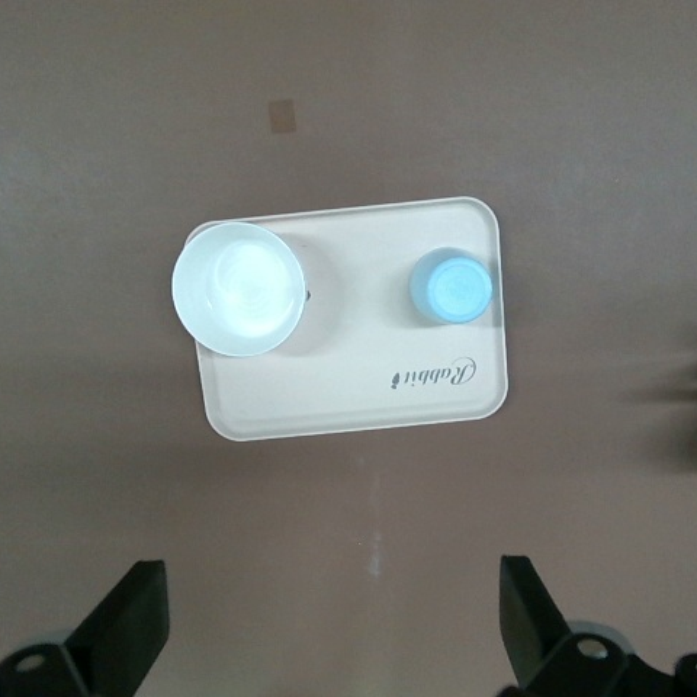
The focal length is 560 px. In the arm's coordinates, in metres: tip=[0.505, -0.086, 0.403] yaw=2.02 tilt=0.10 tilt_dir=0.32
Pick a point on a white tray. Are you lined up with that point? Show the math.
White tray: at (362, 340)
Spot straight below the gripper: (366, 342)
Error right in the image ≈ -0.004 m
Error up in the image ≈ 0.001 m
Image right, in the arm's axes = (cos(yaw), sin(yaw)) = (cos(2.02), sin(2.02)) = (-0.434, 0.901)
Image up, in the arm's axes = (-sin(yaw), cos(yaw)) = (-0.901, -0.434)
Move = error right × image right + error up × image up = -0.004 × (-0.434, 0.901) + 0.001 × (-0.901, -0.434) = (0.001, -0.004) m
Target = tip + move = (0.505, -0.086) + (0.001, -0.004) = (0.506, -0.090) m
Distance to move = √(0.001² + (-0.004)²) = 0.004 m
Lined up (within 0.02 m)? 0.004 < 0.02, so yes
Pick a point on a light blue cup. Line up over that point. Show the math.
Light blue cup: at (449, 283)
Spot straight below the gripper: (366, 342)
Error right in the image ≈ 0.072 m
Error up in the image ≈ 0.062 m
Image right, in the arm's axes = (cos(yaw), sin(yaw)) = (cos(2.02), sin(2.02)) = (-0.434, 0.901)
Image up, in the arm's axes = (-sin(yaw), cos(yaw)) = (-0.901, -0.434)
Move = error right × image right + error up × image up = 0.072 × (-0.434, 0.901) + 0.062 × (-0.901, -0.434) = (-0.087, 0.038) m
Target = tip + move = (0.505, -0.086) + (-0.087, 0.038) = (0.418, -0.048) m
Distance to move = √((-0.087)² + 0.038²) = 0.095 m
Lined up before moving (within 0.02 m)? 0.095 ≥ 0.02, so no
